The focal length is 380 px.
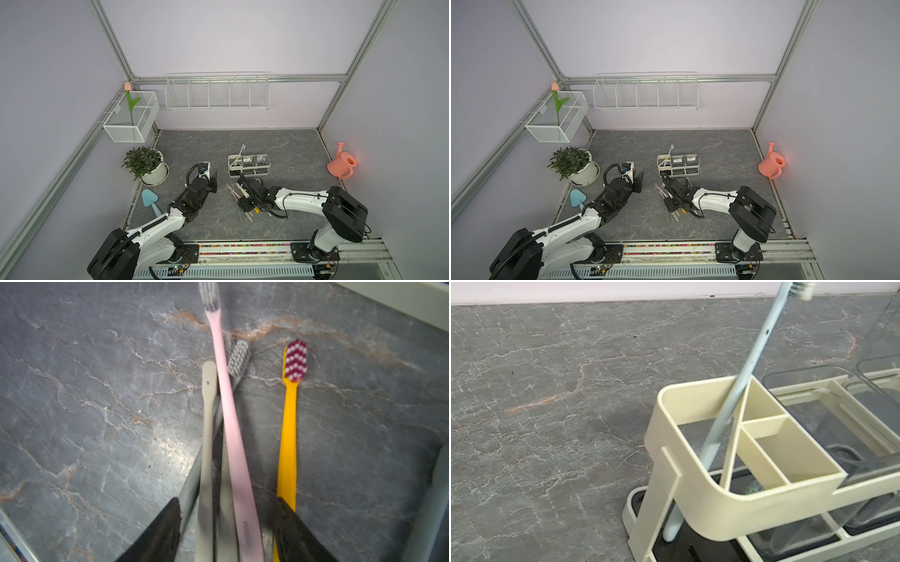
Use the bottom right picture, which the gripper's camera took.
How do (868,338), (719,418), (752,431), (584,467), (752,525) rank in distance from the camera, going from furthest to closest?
(868,338), (584,467), (719,418), (752,431), (752,525)

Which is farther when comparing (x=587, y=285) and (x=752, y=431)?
(x=587, y=285)

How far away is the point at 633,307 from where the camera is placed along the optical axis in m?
0.526

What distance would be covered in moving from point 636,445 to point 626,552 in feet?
0.338

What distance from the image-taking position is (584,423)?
1.148ft

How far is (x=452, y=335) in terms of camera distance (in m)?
0.383

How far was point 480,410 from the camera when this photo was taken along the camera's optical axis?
32.1 centimetres

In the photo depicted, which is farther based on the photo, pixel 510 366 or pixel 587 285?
pixel 587 285

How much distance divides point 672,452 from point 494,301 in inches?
15.75

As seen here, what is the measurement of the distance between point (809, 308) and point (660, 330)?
0.858ft

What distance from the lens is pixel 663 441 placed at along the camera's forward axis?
218 mm

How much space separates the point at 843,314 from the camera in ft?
2.161

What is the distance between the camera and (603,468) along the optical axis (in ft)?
1.046

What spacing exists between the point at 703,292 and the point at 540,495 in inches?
17.80

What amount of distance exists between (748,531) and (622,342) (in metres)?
0.306

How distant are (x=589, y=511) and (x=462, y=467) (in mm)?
110

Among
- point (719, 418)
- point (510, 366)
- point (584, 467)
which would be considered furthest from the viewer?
point (510, 366)

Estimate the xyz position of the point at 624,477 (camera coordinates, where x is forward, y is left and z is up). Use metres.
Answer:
(0.319, 0.045, -0.044)

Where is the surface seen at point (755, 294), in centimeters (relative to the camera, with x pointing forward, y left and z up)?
(68.3, -11.8, 19.5)

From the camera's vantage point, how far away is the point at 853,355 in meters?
0.572

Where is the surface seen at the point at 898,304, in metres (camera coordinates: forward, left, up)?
(0.736, -0.339, 0.177)

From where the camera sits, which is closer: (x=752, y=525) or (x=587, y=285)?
(x=752, y=525)

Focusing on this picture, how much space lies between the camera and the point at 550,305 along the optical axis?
1.564 feet
